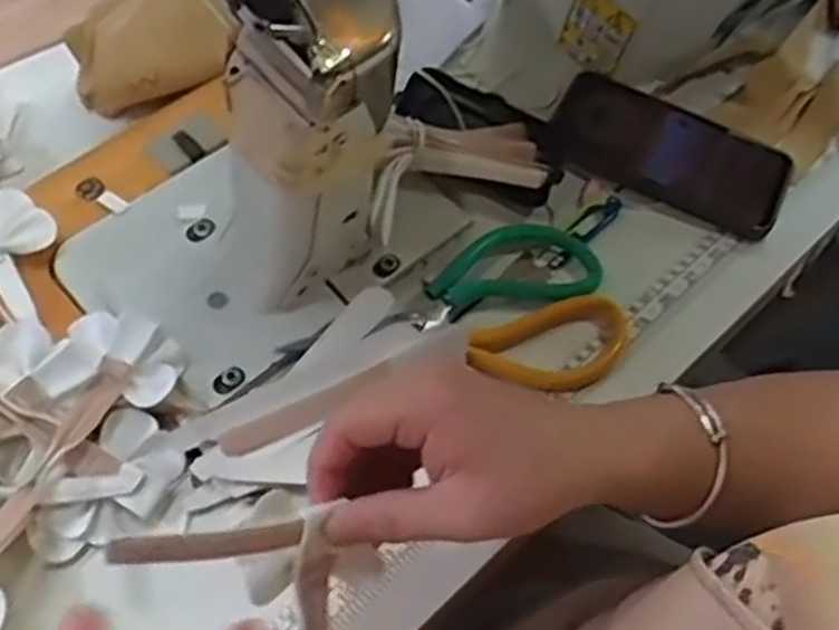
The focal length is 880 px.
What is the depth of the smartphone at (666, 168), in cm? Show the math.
Edge pixels: (554, 111), (782, 201)
Physical span parallel to the image plane ≈ 16.2 cm
Span in pixels = √((782 − 554)² + (201 − 111)²) = 245 px
Depth = focal length × physical span ÷ span in pixels = 880 × 16.2 ÷ 245 = 58.2 cm
